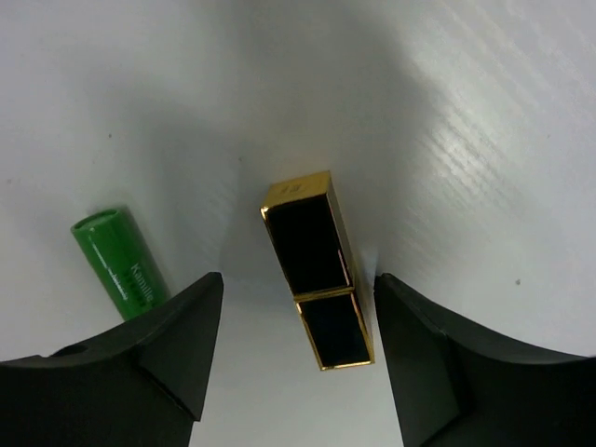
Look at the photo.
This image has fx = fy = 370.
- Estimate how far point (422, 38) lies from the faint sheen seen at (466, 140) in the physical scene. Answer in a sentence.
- It's about 0.036 meters.
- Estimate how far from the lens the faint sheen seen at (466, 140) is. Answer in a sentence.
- It's roughly 0.123 meters from the lens.
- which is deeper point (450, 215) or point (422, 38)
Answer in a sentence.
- Point (450, 215) is deeper.
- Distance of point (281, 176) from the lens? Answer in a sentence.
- I'd say 0.135 meters.
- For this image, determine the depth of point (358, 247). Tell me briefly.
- Close to 0.145 meters.
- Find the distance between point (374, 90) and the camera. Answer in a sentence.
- The depth is 0.119 meters.
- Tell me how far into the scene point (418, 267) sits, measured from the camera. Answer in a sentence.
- That's 0.146 meters.
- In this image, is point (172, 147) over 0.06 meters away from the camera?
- yes
